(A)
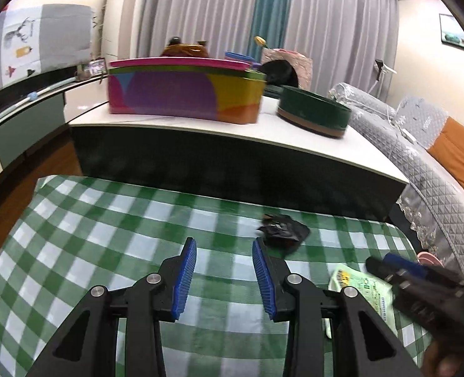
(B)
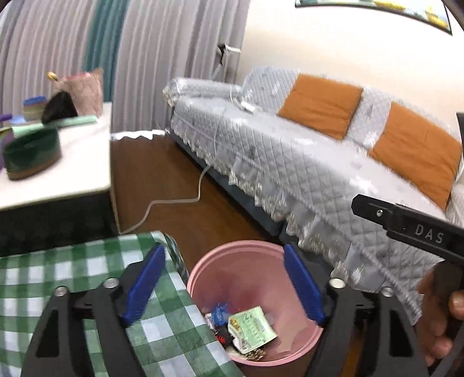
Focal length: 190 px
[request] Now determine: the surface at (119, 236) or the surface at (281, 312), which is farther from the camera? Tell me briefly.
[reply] My answer is the surface at (281, 312).
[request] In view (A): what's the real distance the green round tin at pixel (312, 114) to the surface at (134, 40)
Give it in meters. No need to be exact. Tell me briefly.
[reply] Around 1.91m, point to point.
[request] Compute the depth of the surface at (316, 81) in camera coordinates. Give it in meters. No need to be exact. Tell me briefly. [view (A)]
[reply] It's 1.61m away.
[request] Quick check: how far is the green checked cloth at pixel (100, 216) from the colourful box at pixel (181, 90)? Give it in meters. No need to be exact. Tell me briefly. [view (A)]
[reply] I get 0.20m.
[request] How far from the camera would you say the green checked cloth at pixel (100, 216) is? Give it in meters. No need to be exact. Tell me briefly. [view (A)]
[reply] Approximately 0.21m.
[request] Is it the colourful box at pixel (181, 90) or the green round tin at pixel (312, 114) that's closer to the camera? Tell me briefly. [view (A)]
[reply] The colourful box, it seems.
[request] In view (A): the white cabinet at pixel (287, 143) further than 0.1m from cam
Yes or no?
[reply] Yes
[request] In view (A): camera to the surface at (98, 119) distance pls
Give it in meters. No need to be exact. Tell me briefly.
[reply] Roughly 0.22m.
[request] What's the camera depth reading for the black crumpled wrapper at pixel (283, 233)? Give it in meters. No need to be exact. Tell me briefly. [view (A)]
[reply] Depth: 0.22m.
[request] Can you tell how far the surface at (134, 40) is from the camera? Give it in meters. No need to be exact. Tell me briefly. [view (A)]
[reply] The camera is 1.24m from the surface at (134, 40).
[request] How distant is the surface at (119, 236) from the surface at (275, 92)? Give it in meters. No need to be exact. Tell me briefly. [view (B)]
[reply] Around 1.55m, point to point.
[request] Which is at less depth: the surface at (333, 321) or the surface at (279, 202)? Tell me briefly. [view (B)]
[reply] Should be the surface at (333, 321).
